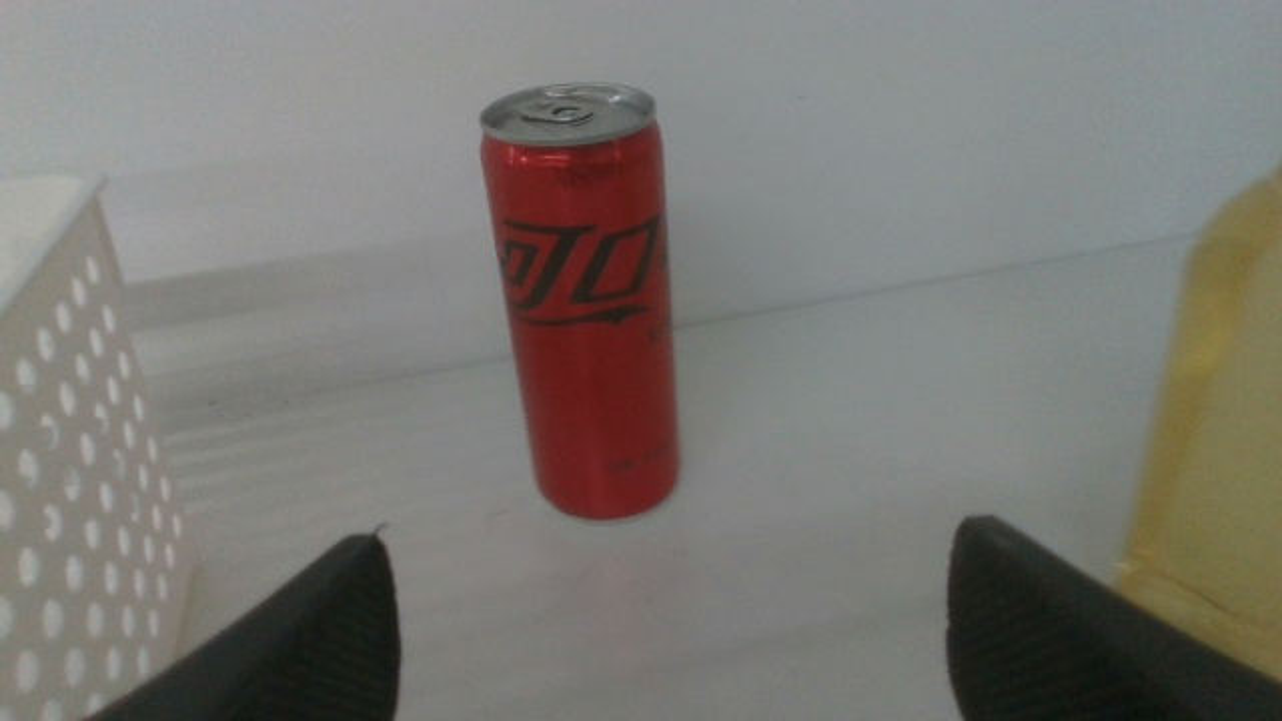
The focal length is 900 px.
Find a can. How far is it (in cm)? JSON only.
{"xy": [583, 301], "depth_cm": 27.2}
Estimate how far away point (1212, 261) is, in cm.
22.6
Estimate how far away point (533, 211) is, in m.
0.25
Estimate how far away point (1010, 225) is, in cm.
48.5
